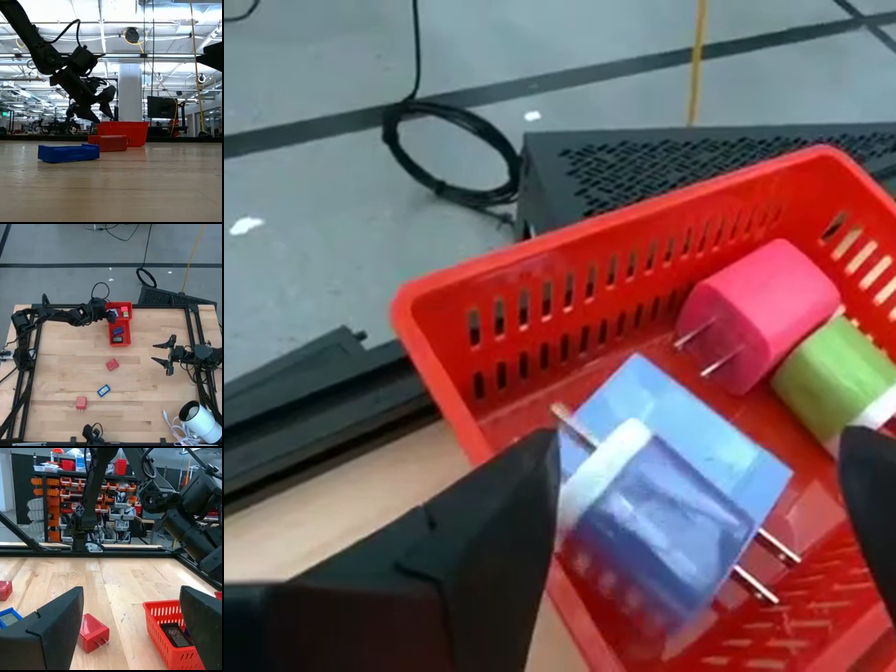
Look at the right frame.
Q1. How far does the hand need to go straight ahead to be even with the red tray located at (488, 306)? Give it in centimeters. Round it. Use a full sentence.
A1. Moving straight along its axis, the tool tip reaches the level of the red tray located at (488, 306) after 4 cm.

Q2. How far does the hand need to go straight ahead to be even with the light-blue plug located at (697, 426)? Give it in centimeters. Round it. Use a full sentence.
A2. Moving straight along its axis, the tool tip reaches the level of the light-blue plug located at (697, 426) after 5 cm.

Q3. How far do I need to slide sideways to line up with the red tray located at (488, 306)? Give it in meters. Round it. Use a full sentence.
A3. The off-center distance of the red tray located at (488, 306) from the gripper centerline is 0.05 m left.

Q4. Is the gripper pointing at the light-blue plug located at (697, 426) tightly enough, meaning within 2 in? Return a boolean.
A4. true

